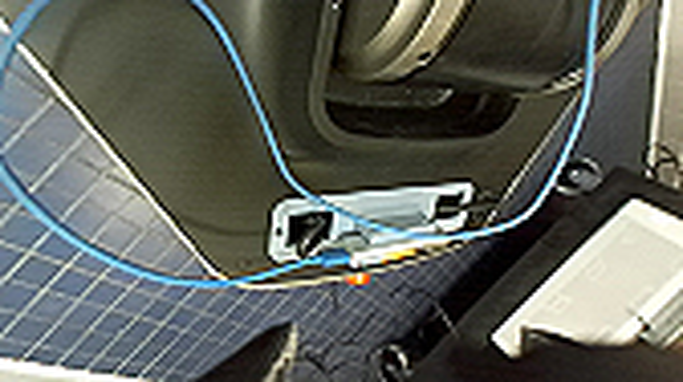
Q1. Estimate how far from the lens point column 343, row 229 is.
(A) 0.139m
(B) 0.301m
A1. (B) 0.301m

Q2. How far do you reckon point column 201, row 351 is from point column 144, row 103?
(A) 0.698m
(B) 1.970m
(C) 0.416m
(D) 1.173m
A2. (A) 0.698m

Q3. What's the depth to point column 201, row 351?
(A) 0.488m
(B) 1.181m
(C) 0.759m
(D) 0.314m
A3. (C) 0.759m

